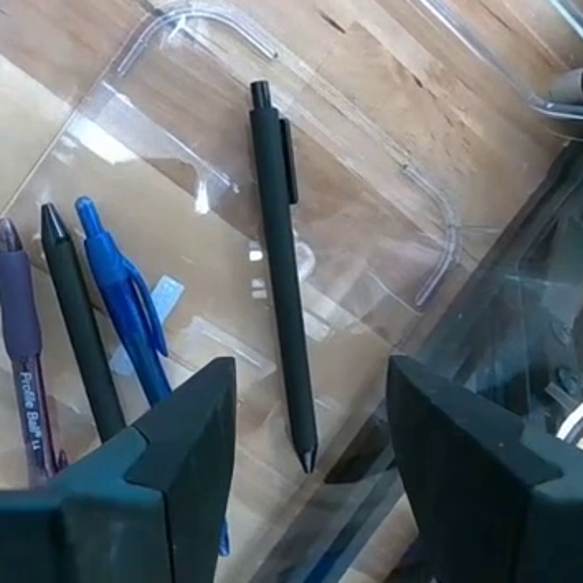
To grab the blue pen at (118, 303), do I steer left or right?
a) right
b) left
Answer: b)
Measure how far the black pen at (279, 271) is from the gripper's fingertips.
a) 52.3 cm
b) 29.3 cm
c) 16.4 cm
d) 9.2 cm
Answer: d)
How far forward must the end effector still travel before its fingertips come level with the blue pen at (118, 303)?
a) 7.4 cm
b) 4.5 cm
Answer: a)
